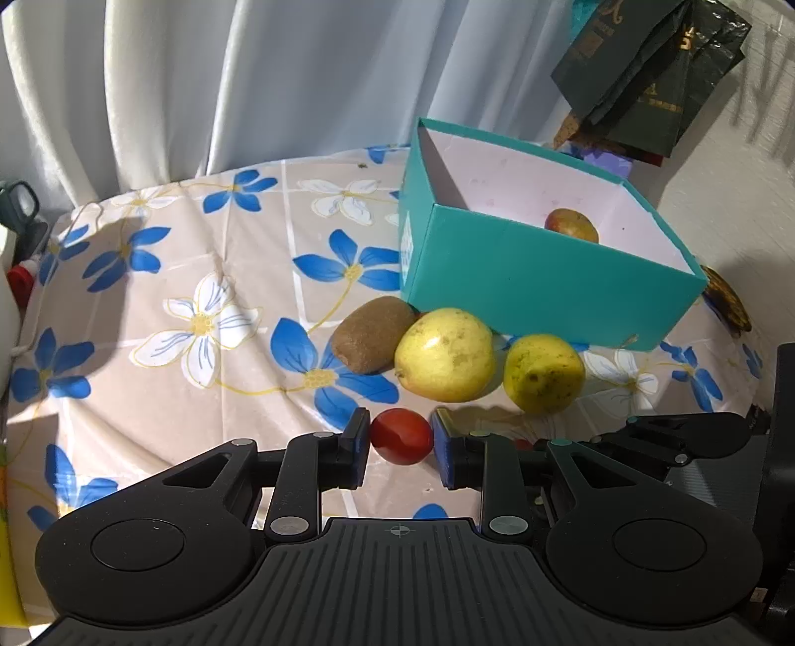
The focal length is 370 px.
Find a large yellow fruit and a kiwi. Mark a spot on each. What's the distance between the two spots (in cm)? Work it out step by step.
Large yellow fruit: at (445, 360), depth ≈ 22.5 cm
Kiwi: at (365, 339), depth ≈ 24.5 cm
Difference across the image ≈ 5.2 cm
Depth difference = 24.5 - 22.5 = 2.0 cm
Straight-line distance = √(difference across the image² + depth difference²) = √(5.2² + 2.0²) = 5.6 cm
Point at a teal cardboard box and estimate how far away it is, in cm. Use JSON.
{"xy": [478, 196], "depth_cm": 43.4}
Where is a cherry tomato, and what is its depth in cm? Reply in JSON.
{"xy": [401, 436], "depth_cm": 13.9}
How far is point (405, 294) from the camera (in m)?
0.295
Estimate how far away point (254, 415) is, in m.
0.227
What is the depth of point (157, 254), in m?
0.305
